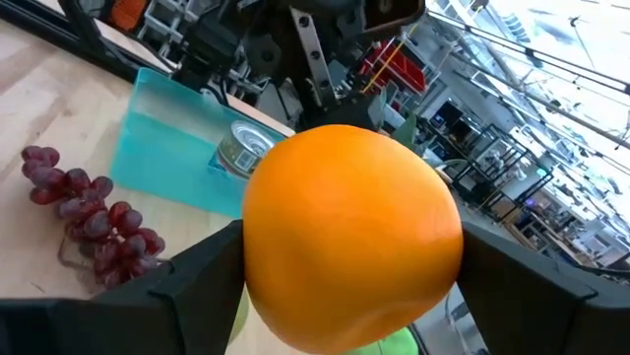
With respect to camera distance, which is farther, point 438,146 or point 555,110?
point 438,146

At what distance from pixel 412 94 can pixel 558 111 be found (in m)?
2.06

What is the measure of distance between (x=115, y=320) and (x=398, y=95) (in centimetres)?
480.1

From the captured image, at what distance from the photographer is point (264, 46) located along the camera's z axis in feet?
0.63

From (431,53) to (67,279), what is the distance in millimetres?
5899

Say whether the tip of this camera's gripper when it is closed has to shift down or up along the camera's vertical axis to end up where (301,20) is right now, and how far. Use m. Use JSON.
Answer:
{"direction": "up", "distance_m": 0.108}

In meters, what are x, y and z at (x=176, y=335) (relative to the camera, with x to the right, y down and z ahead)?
(-0.027, 0.030, 0.061)

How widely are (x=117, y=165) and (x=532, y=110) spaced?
5773mm

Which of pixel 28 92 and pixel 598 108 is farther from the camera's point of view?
pixel 598 108

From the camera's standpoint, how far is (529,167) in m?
4.89

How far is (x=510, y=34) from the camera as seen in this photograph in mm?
4553

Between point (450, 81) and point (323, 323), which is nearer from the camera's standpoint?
point (323, 323)

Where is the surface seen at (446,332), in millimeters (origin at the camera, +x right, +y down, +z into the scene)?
(974, 1153, 2366)

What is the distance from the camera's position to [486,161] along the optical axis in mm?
5258

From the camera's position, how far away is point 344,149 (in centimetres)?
8.8

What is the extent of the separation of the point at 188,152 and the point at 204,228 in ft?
0.48

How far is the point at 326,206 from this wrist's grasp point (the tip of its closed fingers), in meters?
0.03

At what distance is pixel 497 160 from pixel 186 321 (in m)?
5.90

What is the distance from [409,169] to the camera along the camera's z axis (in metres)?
0.09

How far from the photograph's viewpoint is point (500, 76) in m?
4.95

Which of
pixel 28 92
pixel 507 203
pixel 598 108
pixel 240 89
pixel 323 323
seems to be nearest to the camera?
pixel 323 323

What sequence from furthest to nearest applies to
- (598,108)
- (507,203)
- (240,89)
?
(507,203), (598,108), (240,89)

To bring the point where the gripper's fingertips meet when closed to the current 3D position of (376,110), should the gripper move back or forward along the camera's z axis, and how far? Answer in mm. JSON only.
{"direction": "forward", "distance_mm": 89}

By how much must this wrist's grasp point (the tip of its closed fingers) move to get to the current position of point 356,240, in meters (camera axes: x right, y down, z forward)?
(-0.001, -0.004, -0.031)

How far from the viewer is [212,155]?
19.46 inches

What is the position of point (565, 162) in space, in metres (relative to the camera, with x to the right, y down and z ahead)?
(3.617, -0.241, 4.569)

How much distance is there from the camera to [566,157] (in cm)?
459.8
